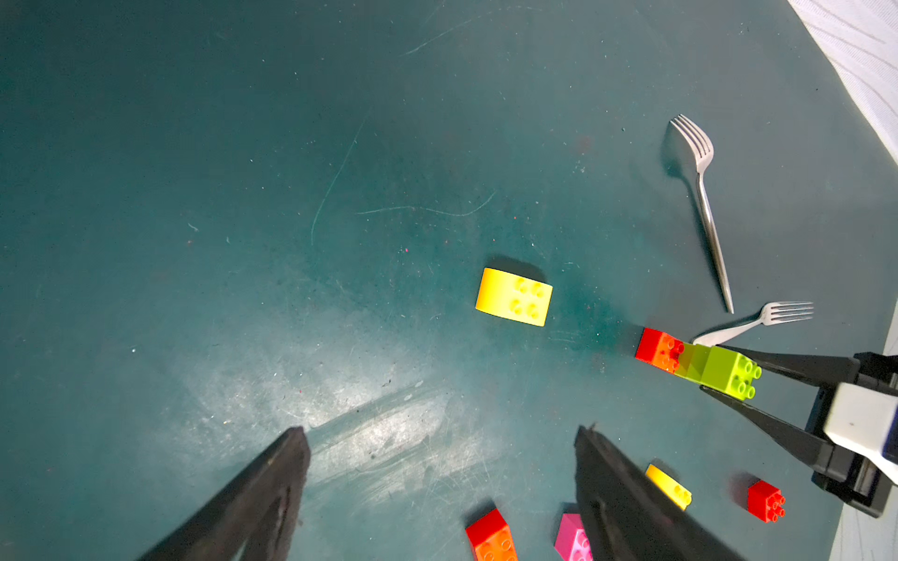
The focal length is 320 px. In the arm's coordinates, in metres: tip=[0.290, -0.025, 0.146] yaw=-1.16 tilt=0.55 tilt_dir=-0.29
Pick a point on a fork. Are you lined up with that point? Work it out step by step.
Fork: at (700, 194)
Going straight down, the gripper lands at: (372, 337)
Error right in the image ≈ 0.342 m
Error up in the image ≈ 0.112 m
Image right, in the arm's axes = (cos(yaw), sin(yaw)) = (cos(-1.16), sin(-1.16)) = (0.399, -0.917)
Image up, in the arm's axes = (-sin(yaw), cos(yaw)) = (0.917, 0.399)
Move = error right × image right + error up × image up = 0.342 × (0.399, -0.917) + 0.112 × (0.917, 0.399) = (0.239, -0.269) m
New position = tip + move = (0.290, -0.025) + (0.239, -0.269) = (0.529, -0.294) m
Distance to move = √(0.239² + (-0.269)²) = 0.360 m
Lined up (within 0.02 m)? 0.360 ≥ 0.02, so no
